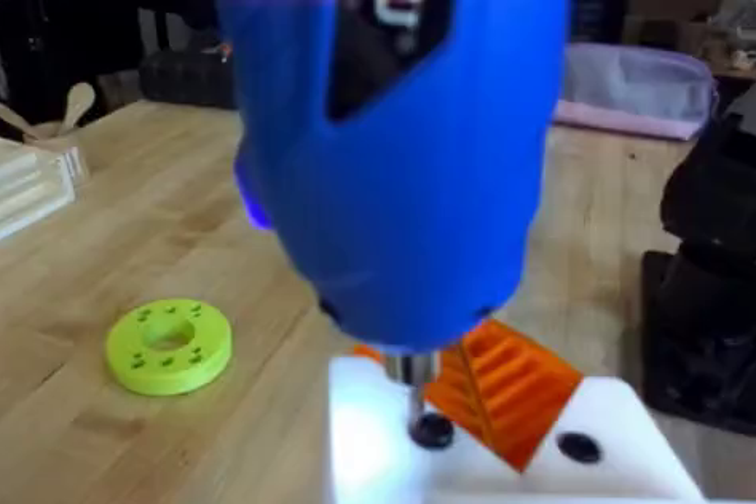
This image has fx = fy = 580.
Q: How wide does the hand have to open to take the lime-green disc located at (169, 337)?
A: 3.5 inches
